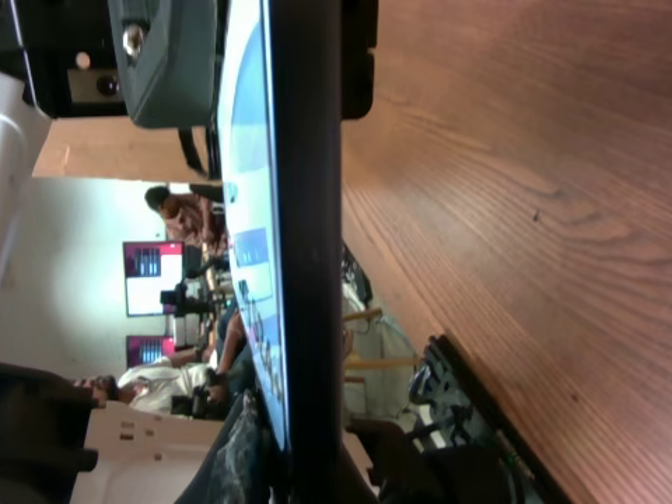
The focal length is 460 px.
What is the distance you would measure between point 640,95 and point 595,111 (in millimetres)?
32

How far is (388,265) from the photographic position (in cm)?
63.5

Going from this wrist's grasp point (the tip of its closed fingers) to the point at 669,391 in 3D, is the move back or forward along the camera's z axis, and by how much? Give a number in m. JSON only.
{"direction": "forward", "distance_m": 0.206}

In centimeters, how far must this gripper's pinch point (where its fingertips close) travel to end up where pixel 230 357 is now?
190.1

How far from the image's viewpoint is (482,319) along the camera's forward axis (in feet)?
1.50

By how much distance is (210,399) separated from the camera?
62.67 inches

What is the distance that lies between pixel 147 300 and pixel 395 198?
98.16 inches

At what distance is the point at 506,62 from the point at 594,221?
0.17 m

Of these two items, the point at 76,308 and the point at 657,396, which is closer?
the point at 657,396

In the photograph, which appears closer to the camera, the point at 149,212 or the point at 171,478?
the point at 171,478

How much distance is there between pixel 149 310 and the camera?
8.975 feet

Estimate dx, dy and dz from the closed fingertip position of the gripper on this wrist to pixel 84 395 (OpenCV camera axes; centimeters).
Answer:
(-16.0, 6.3, 19.6)

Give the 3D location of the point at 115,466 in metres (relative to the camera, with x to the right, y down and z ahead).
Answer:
(-0.133, 0.130, 0.261)

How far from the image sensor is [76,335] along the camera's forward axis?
11.746 feet

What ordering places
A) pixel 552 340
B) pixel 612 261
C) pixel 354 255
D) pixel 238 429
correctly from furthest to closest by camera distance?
pixel 354 255 > pixel 552 340 > pixel 612 261 > pixel 238 429

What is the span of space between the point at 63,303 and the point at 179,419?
394.7 cm

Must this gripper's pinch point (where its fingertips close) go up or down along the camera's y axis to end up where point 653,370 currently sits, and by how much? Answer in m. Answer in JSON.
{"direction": "down", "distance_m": 0.041}

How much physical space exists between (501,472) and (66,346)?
13.149 feet

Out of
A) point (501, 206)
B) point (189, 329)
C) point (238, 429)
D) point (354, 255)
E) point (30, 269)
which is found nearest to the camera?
point (238, 429)

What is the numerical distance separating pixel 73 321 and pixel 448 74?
393.3 cm

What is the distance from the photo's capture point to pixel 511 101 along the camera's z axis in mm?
421

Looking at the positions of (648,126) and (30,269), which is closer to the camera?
(648,126)

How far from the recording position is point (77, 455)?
0.26 meters

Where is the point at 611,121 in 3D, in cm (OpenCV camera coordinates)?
(19.0, -9.1, 33.3)

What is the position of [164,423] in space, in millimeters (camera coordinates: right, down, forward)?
(-119, 119, 303)

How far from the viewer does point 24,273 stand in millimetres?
3562

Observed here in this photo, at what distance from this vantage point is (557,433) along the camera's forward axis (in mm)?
376
